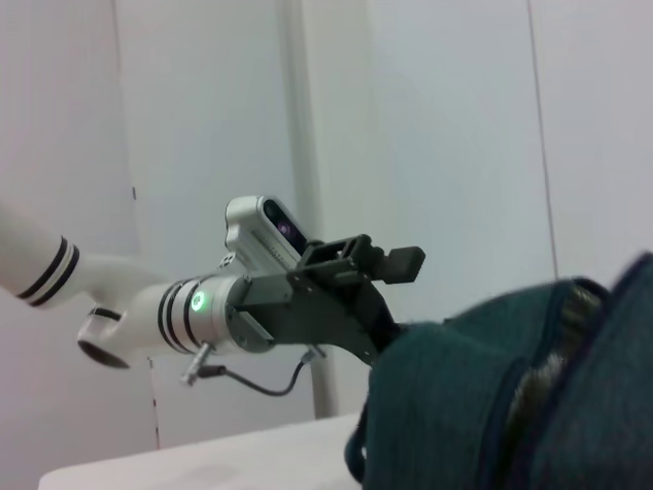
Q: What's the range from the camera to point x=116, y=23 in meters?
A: 1.45
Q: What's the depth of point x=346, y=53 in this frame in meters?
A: 1.20
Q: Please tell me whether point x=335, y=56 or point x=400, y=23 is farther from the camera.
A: point x=335, y=56
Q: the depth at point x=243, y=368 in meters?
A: 1.49
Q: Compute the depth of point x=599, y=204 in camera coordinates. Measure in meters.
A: 0.65
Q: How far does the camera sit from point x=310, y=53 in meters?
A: 1.38
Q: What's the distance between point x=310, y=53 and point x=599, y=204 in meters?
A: 0.89
